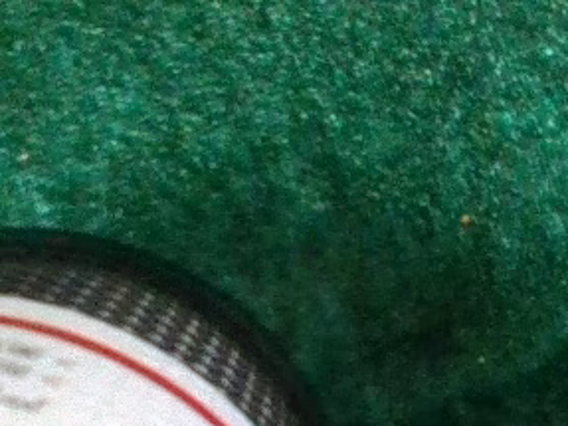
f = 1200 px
- Where along the depth axis is the spot at (325, 385), counting from the camera?
[A] 9 cm
[B] 16 cm
- [B]
- If I'm looking through this camera, how far away is the spot at (26, 104)?
[A] 22 cm
[B] 11 cm
[C] 15 cm
[D] 8 cm
- [C]
- I'd like the distance from the camera to the spot at (369, 137).
[A] 15 cm
[B] 8 cm
- [A]
- What's the range from the camera to the spot at (323, 331)?
[A] 32 cm
[B] 16 cm
- [B]
- i need the depth for the spot at (545, 72)
[A] 15 cm
[B] 30 cm
[C] 59 cm
[D] 116 cm
- [A]
